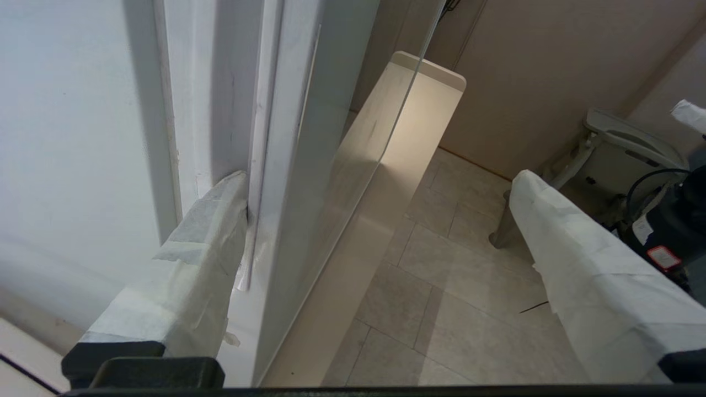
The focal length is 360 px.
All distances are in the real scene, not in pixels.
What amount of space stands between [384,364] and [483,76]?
5.841 feet

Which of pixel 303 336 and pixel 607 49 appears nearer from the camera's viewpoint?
pixel 303 336

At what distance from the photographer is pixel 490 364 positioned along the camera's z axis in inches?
56.25

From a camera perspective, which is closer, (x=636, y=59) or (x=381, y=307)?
(x=381, y=307)

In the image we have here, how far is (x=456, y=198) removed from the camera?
6.837 ft

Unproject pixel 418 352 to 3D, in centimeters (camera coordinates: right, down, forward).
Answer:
(25.2, 56.2, 135.7)

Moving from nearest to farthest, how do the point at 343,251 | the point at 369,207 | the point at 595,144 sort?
the point at 343,251
the point at 369,207
the point at 595,144

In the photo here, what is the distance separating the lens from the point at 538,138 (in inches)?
88.94

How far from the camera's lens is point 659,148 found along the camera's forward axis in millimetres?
1563

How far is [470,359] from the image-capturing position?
1418mm

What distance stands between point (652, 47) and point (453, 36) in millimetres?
997

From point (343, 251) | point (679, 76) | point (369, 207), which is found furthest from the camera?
point (679, 76)

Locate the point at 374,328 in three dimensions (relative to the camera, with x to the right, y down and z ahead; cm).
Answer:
(8.5, 47.0, 135.8)

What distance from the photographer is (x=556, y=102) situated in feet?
6.889

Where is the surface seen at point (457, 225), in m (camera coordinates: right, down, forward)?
(0.565, 0.116, 1.929)

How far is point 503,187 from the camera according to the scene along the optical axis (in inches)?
91.80

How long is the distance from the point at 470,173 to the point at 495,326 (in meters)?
1.060

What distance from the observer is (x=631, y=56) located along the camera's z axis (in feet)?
6.069

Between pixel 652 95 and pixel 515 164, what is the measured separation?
781 mm

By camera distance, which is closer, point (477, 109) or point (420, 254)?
point (420, 254)

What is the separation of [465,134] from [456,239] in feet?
3.000

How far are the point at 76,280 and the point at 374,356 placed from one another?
3.971 feet

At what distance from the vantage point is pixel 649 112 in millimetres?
1948
